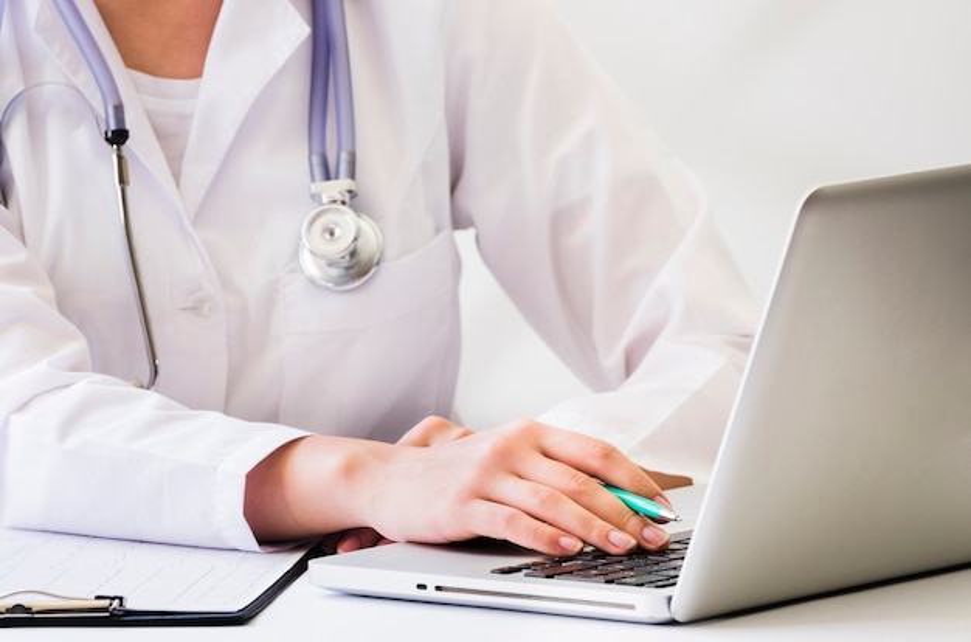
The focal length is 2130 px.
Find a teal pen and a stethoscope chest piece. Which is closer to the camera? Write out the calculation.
Teal pen: pixel (644, 504), depth ≈ 89.1 cm
Stethoscope chest piece: pixel (338, 247), depth ≈ 119.0 cm
Compare the depths: 89.1 < 119.0
Closer: teal pen
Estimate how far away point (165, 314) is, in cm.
119.3
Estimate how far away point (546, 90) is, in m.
1.318
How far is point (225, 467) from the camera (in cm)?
98.2
